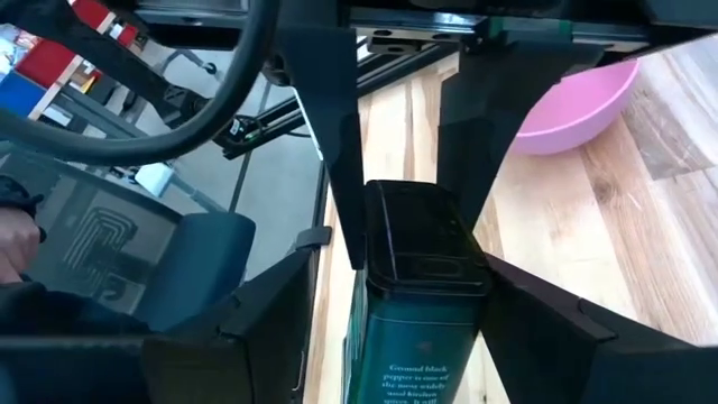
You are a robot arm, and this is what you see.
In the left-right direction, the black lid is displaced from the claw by 6 mm right.
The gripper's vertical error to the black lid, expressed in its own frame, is 13 mm up.
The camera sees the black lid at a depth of 96 mm.
